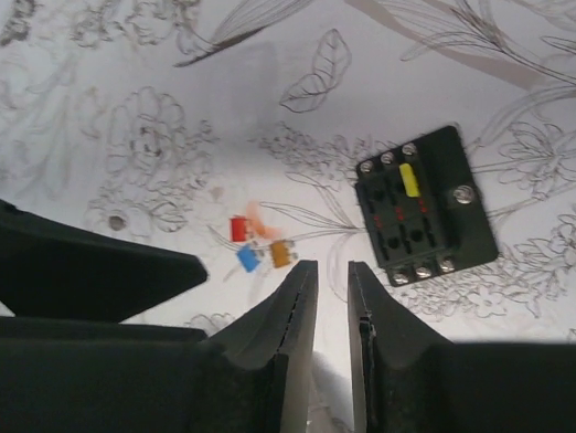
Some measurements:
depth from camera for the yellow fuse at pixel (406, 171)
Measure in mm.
249
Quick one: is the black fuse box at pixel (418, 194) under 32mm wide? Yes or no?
No.
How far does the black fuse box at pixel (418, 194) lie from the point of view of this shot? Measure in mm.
255
